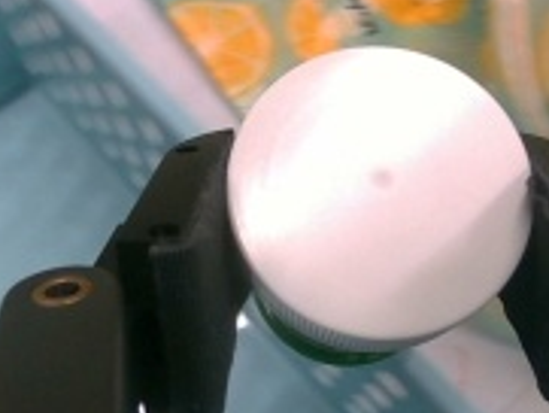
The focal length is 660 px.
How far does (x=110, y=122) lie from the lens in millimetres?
204

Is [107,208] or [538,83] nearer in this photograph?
[538,83]

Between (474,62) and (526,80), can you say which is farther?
(474,62)

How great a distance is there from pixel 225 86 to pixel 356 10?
2.58 inches

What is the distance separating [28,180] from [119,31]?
7.2cm

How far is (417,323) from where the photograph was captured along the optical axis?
0.087 meters

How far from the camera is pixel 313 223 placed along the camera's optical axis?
0.089 meters

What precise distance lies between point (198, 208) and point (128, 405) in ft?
0.104

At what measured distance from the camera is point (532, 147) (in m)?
0.103

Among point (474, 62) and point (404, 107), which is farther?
point (474, 62)

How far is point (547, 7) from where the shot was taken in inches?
7.02

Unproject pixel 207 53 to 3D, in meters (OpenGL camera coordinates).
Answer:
(-0.025, 0.059, -0.260)

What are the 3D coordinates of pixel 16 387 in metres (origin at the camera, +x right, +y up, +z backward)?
(-0.025, -0.017, -0.064)

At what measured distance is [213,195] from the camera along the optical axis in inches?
3.68

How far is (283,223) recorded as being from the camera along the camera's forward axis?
0.295 ft

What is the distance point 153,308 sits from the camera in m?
0.082

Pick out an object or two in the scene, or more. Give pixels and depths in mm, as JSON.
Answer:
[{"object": "held white-capped bottle", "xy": [374, 198], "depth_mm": 90}]

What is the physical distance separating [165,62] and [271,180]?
18.8 centimetres
